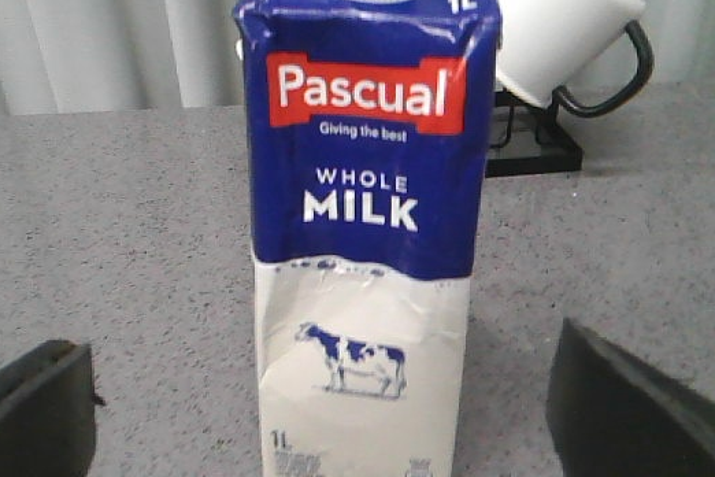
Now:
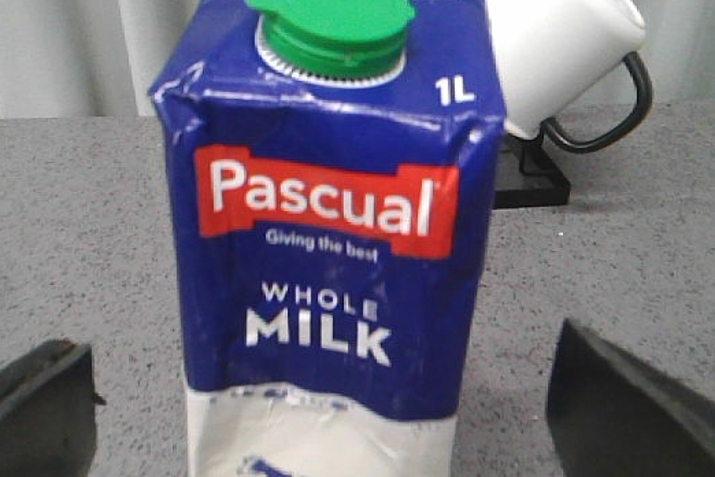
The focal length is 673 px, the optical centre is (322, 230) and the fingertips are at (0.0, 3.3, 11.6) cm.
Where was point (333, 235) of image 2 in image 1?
[371, 123]
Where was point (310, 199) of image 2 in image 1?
[353, 93]
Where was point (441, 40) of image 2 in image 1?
out of view
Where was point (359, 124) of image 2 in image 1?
[390, 28]
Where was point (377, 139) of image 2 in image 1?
[404, 39]
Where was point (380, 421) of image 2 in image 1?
[409, 282]
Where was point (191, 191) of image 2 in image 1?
[264, 89]
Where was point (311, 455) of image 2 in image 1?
[355, 318]
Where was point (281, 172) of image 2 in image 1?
[331, 72]
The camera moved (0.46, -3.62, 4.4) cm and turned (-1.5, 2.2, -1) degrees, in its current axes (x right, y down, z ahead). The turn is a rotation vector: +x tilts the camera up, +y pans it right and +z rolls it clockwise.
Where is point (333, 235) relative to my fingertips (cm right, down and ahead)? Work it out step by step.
In image 1: (371, 123)
Lens distortion: small
Without the rotation = (371, 123) rotated by (1.5, -2.2, 1) degrees = (347, 106)
Parallax in y = 106 − 235 = -129 px
Pixels from centre = 106 − 230 = -124 px
Depth = (focal length × move down − pixels from centre × move ahead) / parallax = (673 × (-3.62) − (-124) × 4.4) / (-129) = (-2436.26 − (-545.6)) / (-129) = -1890.66 / (-129) = 14.7 cm
Right of the camera = (x − centre x) × depth / focal length = (333 − 322) × 14.7 / 673 = 0.2 cm
Down from the camera = (y − centre y) × depth / focal length = (235 − 230) × 14.7 / 673 = 0.1 cm
From the fingertips = (right, down, depth) − fingertips = (0.2, 0.1, 14.7) − (0.0, 3.3, 11.6) = (0.2, -3.2, 3.1) cm
Between the fingers? no
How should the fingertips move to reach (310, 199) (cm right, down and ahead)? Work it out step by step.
In image 1: (353, 93)
Lens distortion: small
Without the rotation = (353, 93) rotated by (1.5, -2.2, 1) degrees = (330, 75)
Parallax in y = 75 − 199 = -124 px
Pixels from centre = 75 − 230 = -155 px
Depth = (focal length × move down − pixels from centre × move ahead) / parallax = (673 × (-3.62) − (-155) × 4.4) / (-124) = (-2436.26 − (-682)) / (-124) = -1754.26 / (-124) = 14.1 cm
Right of the camera = (x − centre x) × depth / focal length = (310 − 322) × 14.1 / 673 = -0.3 cm
Down from the camera = (y − centre y) × depth / focal length = (199 − 230) × 14.1 / 673 = -0.6 cm
From the fingertips = (right, down, depth) − fingertips = (-0.3, -0.6, 14.1) − (0.0, 3.3, 11.6) = (-0.3, -3.9, 2.5) cm
Between the fingers? no
